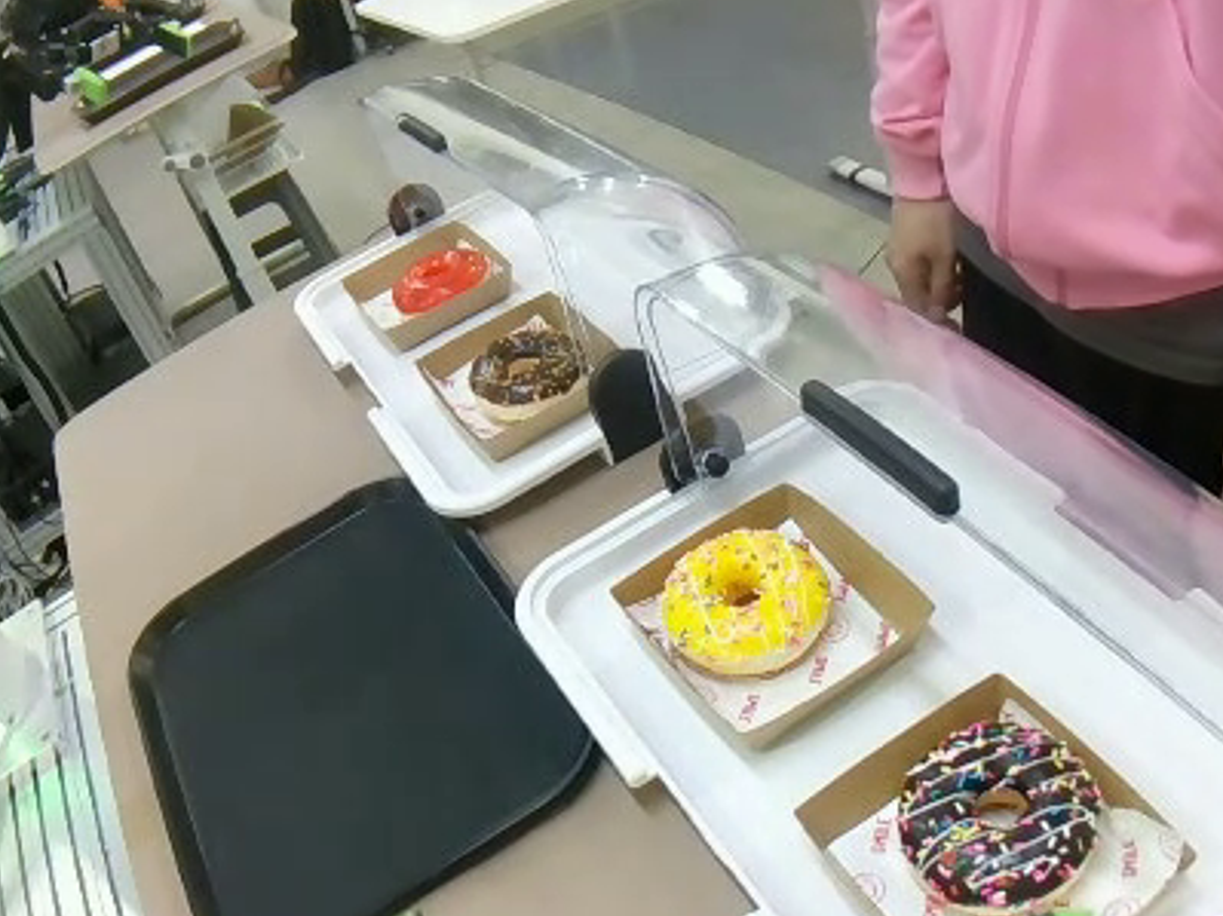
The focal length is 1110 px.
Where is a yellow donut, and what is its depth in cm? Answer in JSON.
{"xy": [743, 608], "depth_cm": 61.7}
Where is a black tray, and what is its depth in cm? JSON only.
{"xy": [357, 727], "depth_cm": 65.7}
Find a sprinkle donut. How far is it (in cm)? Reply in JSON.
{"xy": [1003, 804], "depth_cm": 47.7}
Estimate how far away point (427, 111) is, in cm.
80.3
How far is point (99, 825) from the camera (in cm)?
84.6
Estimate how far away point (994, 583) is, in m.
0.610
